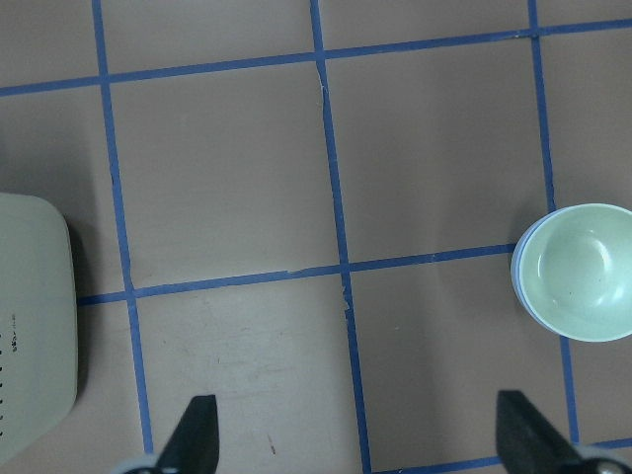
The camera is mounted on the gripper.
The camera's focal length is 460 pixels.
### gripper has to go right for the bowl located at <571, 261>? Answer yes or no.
yes

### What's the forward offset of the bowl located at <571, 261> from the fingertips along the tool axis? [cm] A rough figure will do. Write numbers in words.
thirty-five centimetres

